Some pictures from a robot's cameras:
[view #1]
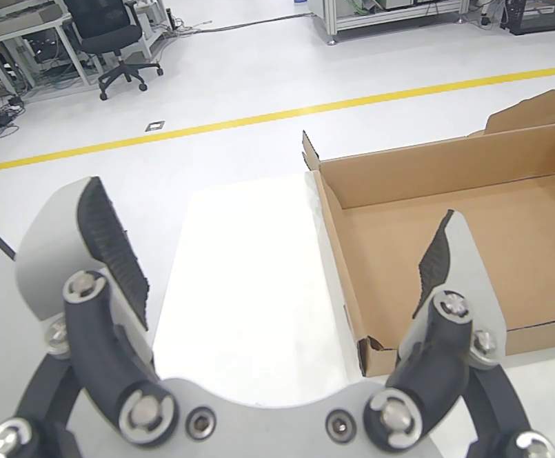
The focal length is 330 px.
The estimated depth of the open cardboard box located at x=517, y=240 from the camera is one foot.
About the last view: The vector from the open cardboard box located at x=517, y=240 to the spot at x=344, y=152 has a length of five feet.
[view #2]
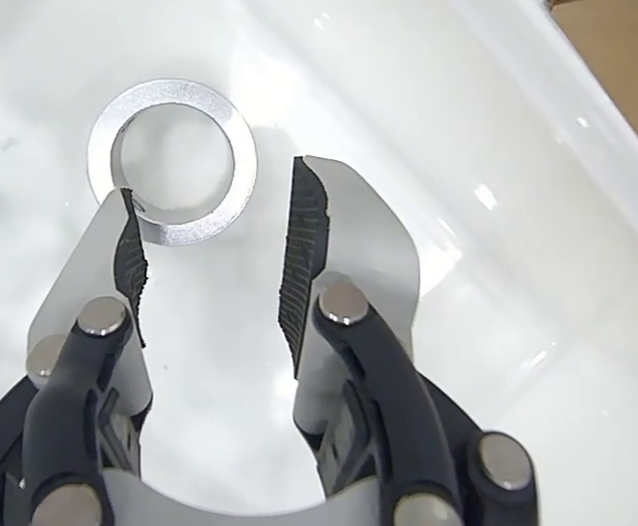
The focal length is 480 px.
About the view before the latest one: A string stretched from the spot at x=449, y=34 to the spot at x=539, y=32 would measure two feet.
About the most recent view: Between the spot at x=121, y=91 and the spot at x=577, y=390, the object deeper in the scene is the spot at x=577, y=390.
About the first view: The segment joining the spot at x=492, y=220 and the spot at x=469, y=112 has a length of six feet.
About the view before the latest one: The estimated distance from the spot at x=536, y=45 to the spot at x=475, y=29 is two feet.
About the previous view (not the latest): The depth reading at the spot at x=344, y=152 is five feet.
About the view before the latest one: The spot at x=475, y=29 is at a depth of eight feet.
